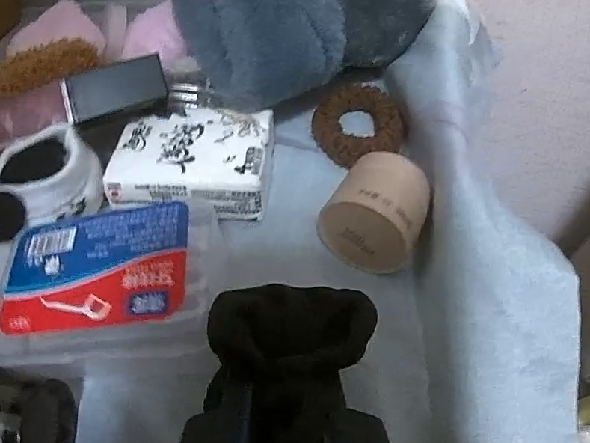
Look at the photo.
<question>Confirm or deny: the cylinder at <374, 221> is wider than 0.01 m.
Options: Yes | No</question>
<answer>Yes</answer>
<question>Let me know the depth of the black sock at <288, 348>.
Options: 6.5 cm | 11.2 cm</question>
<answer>11.2 cm</answer>
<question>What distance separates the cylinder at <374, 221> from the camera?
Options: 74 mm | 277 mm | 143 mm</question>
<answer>143 mm</answer>
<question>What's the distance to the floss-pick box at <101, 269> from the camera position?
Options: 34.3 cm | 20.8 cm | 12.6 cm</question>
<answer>12.6 cm</answer>
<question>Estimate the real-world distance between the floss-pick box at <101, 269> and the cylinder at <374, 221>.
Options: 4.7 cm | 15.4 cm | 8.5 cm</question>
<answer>8.5 cm</answer>
